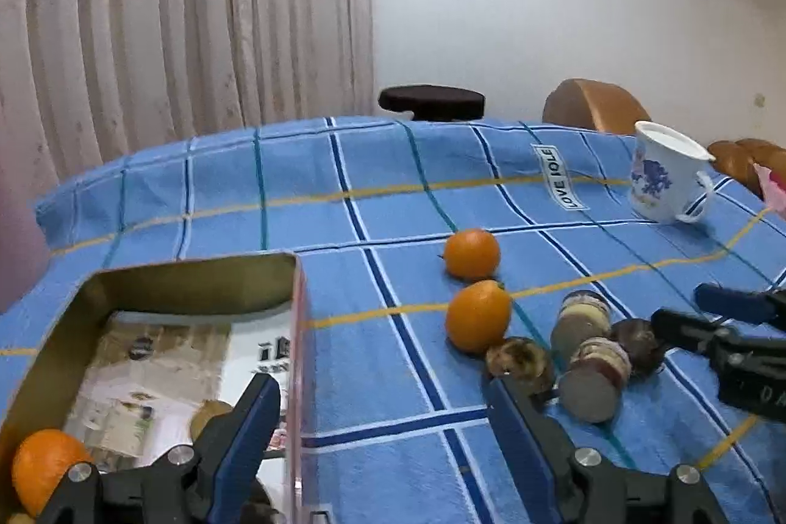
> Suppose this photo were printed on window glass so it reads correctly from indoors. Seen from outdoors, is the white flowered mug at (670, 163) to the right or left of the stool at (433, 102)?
left
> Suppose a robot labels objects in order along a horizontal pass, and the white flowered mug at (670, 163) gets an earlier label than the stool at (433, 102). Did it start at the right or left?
right
